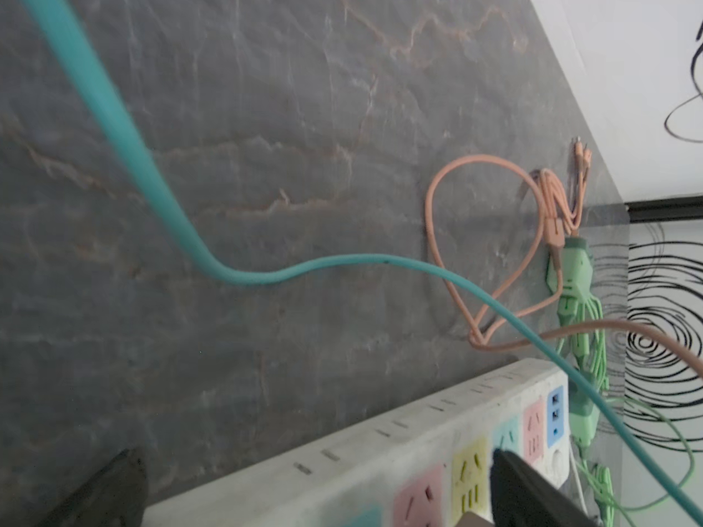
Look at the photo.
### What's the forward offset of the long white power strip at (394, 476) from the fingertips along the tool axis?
It's 0.017 metres.

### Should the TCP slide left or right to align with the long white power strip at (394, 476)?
right

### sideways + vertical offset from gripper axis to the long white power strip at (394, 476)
Move 0.025 metres to the right and 0.030 metres down.

